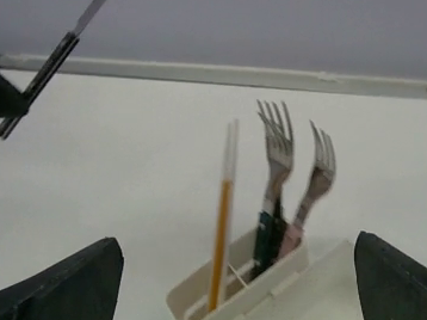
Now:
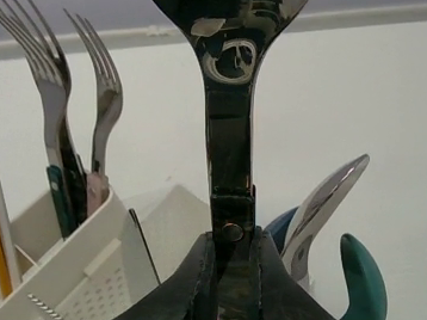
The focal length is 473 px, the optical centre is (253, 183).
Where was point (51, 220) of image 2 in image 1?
[251, 245]
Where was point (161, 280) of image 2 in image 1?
[311, 301]
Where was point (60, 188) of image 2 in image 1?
[266, 228]
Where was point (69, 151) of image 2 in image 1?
[278, 203]
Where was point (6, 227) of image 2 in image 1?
[227, 252]
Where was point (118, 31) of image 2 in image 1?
[294, 72]
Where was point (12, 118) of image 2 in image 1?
[202, 136]
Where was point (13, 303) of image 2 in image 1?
[226, 308]
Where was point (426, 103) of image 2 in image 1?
out of view
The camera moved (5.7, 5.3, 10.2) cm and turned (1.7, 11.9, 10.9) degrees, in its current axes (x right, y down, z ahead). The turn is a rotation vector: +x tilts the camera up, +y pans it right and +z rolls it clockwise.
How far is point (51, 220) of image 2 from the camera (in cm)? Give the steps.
In image 1: (251, 245)
Lens distortion: small
With the camera's turn undone = (251, 245) rotated by (-1.7, -11.9, -10.9) degrees = (165, 269)
Parallax in x = 165 − 51 = 114 px
Pixels from centre = 165 − 253 = -88 px
Depth = (focal length × move right − pixels from centre × move ahead) / parallax = (473 × 5.7 − (-88) × 10.2) / 114 = (2696.1 − (-897.6)) / 114 = 3593.7 / 114 = 31.5 cm
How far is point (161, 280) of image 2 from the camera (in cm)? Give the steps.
In image 1: (311, 301)
Lens distortion: small
With the camera's turn undone = (311, 301) rotated by (-1.7, -11.9, -10.9) degrees = (236, 311)
Parallax in x = 236 − 161 = 75 px
Pixels from centre = 236 − 253 = -17 px
Depth = (focal length × move right − pixels from centre × move ahead) / parallax = (473 × 5.7 − (-17) × 10.2) / 75 = (2696.1 − (-173.4)) / 75 = 2869.5 / 75 = 38.3 cm
